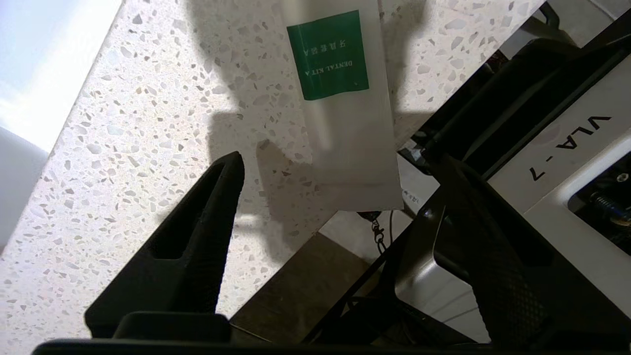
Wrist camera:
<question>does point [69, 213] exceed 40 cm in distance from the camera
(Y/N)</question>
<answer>N.</answer>
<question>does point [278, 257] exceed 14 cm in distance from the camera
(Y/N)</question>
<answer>Y.</answer>
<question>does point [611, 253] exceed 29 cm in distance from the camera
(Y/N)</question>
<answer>N.</answer>
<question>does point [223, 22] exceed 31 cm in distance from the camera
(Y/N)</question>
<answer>N.</answer>
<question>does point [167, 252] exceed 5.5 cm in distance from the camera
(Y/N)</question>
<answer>Y.</answer>
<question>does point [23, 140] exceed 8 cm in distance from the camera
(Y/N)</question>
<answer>Y.</answer>
